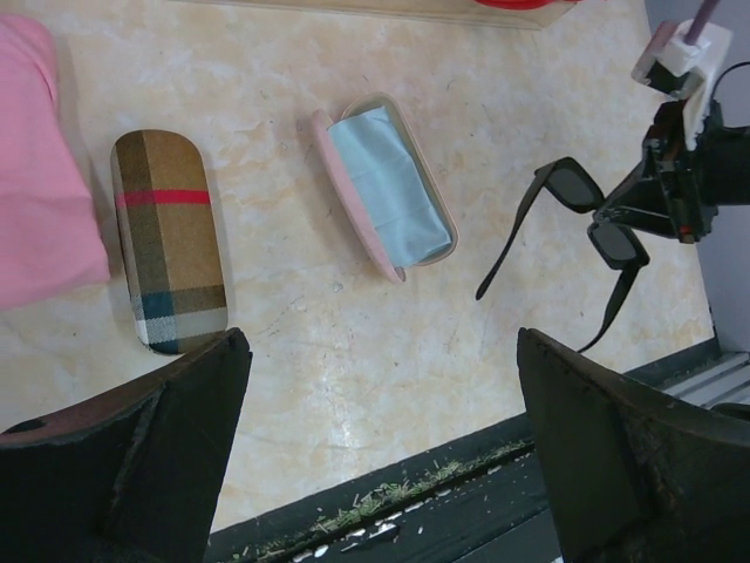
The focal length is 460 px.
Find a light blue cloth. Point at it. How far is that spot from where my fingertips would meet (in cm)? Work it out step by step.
Where the fingertips would meet: pixel (383, 341), depth ≈ 14.9 cm
Light blue cloth: pixel (379, 163), depth ≈ 41.3 cm
Forward = object depth - fingertip depth = 41.3 - 14.9 = 26.4 cm
Right of the fingertips ≈ -0.3 cm
Down from the fingertips ≈ -12.6 cm
Distance = sqrt(forward^2 + right^2 + down^2) = sqrt(26.4^2 + (-0.3)^2 + (-12.6)^2) = 29.3 cm
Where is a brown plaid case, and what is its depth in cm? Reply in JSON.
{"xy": [162, 202], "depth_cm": 30.8}
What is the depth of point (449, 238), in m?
0.411
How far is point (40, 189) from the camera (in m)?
0.293
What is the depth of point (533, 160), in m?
0.540
